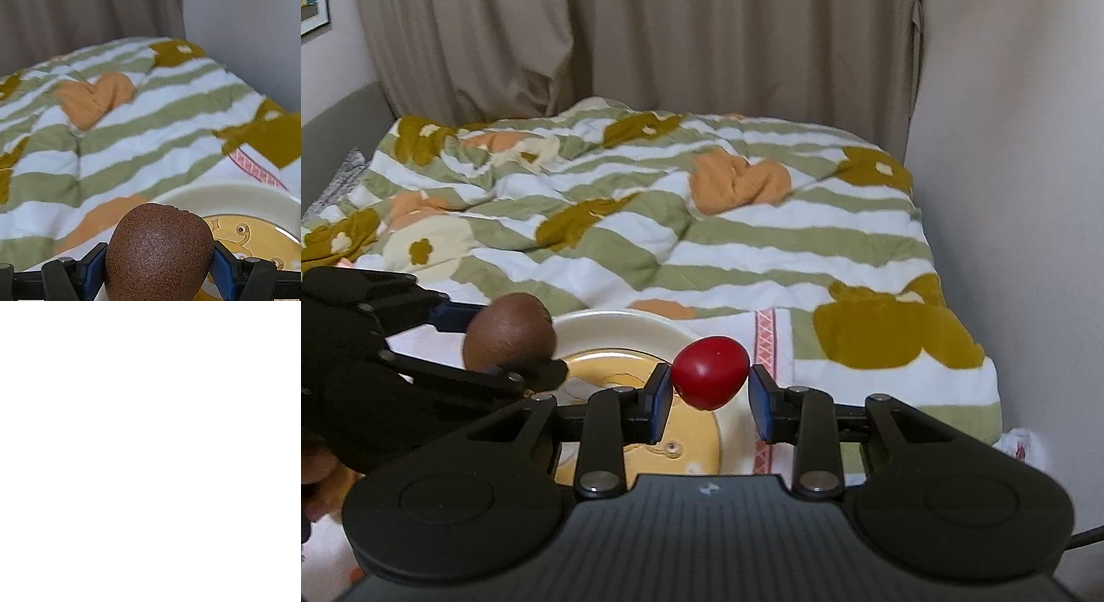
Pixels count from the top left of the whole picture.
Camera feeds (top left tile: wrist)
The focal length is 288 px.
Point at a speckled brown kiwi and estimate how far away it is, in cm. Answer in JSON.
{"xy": [159, 265], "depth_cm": 12.0}
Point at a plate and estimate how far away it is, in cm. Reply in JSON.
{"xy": [255, 198], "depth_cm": 24.0}
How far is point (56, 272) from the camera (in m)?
0.096
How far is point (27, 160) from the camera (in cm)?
54.8
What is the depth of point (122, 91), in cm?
73.9
